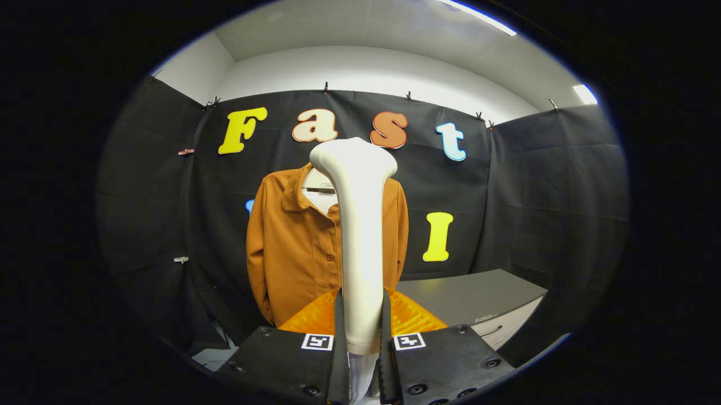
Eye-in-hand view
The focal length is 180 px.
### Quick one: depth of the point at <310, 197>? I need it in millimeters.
459mm.

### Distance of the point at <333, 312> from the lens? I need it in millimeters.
96mm.

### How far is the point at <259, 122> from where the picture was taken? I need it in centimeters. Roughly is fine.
79cm.

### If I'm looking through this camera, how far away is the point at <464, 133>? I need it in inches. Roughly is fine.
39in.

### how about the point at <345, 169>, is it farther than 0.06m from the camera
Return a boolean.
True

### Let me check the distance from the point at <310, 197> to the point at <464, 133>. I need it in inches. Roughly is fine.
43in.

